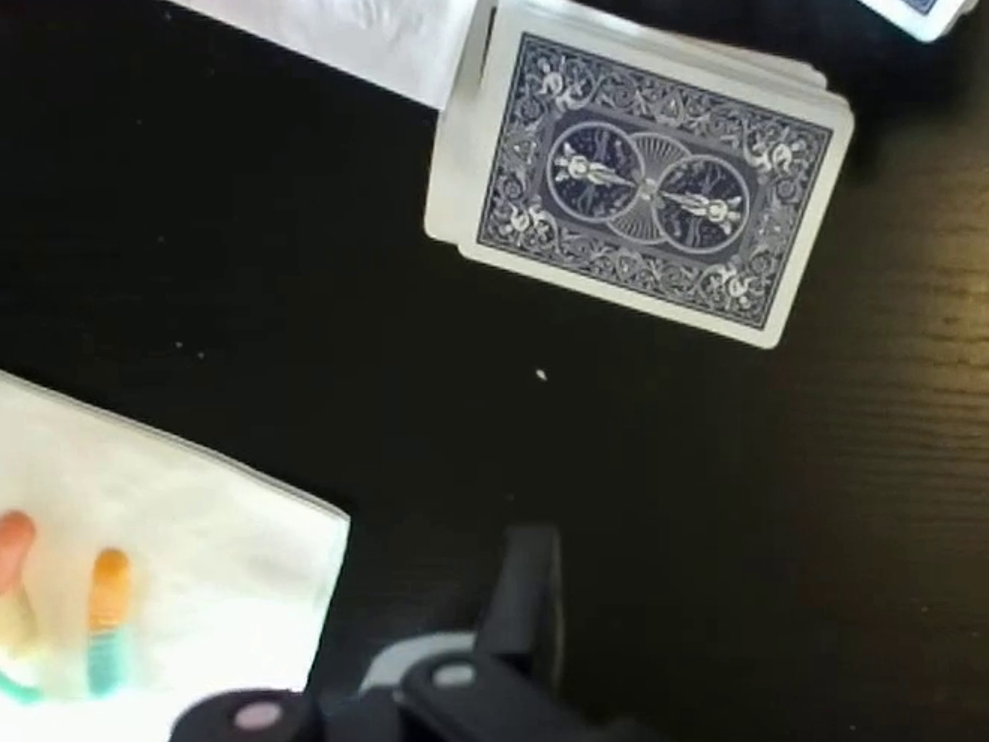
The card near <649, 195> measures 3 in across.
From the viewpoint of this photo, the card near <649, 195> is 11 in away.
